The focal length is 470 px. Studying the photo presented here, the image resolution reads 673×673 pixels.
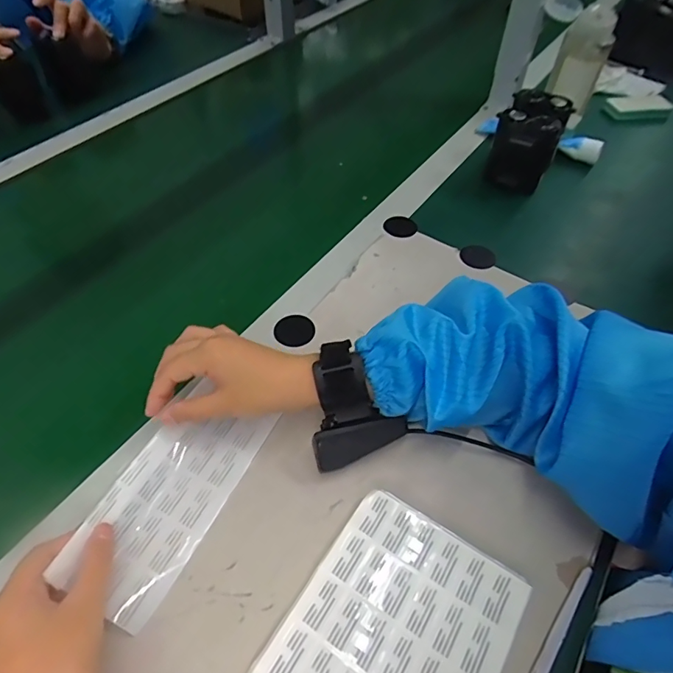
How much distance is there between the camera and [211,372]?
1.082ft

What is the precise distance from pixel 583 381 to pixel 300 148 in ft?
3.622

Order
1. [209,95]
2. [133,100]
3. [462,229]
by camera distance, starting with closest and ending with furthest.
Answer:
[462,229]
[133,100]
[209,95]

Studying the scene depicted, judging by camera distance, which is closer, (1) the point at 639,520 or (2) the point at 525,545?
(1) the point at 639,520

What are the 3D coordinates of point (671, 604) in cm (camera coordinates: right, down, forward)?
(15.6, 12.4, 22.0)

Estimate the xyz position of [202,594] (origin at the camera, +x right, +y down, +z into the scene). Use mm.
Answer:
(-87, 166, 305)

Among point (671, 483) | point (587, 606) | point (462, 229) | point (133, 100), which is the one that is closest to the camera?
point (671, 483)

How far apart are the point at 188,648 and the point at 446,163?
57.9cm

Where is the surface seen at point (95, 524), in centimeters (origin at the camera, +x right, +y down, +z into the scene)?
(-15.3, 11.9, 30.1)

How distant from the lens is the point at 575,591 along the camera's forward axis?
0.311m

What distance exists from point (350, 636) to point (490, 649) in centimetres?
8.4

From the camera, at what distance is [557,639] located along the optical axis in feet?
0.960

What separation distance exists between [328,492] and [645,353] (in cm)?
23.0

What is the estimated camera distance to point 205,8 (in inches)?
38.20

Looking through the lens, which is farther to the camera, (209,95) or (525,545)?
(209,95)

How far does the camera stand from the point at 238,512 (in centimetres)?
34.0

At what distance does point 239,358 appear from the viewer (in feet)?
1.088

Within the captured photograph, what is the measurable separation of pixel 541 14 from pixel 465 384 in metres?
0.613

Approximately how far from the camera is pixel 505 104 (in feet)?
2.301

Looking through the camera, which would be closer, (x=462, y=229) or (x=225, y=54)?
(x=462, y=229)

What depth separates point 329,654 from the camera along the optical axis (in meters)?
0.278

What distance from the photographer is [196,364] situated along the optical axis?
1.081ft

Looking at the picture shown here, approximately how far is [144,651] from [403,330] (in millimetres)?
254
